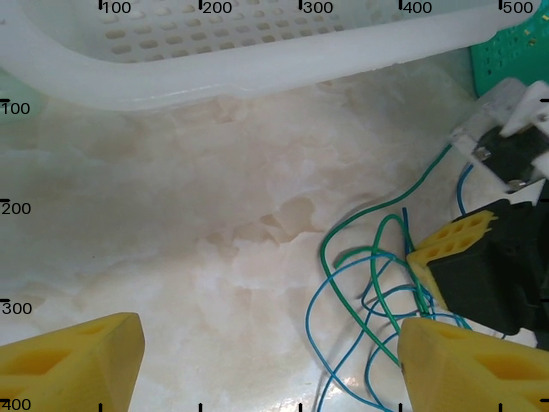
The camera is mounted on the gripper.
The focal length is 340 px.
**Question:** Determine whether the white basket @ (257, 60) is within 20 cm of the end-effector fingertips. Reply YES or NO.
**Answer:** YES

